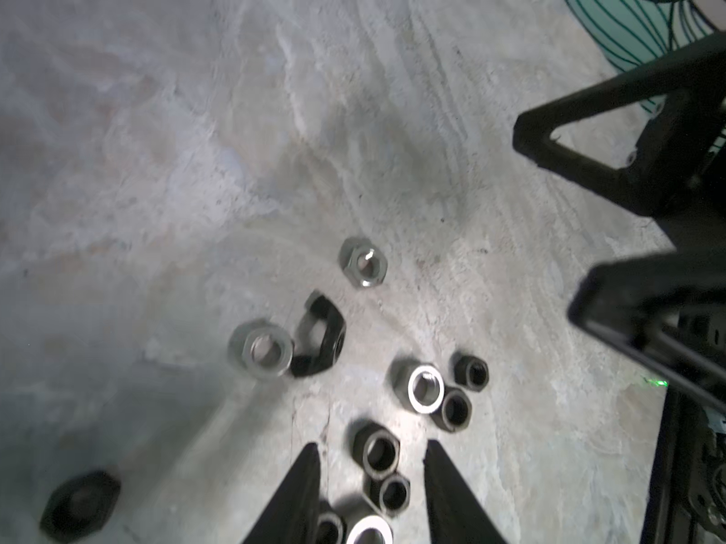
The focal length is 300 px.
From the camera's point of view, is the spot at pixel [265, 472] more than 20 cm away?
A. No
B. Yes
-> A
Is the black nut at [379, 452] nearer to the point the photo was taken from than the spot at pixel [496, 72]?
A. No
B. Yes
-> B
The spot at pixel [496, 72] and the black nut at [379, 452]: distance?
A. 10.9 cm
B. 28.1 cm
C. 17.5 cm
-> B
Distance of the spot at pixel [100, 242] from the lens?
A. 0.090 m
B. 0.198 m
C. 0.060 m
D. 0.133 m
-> D
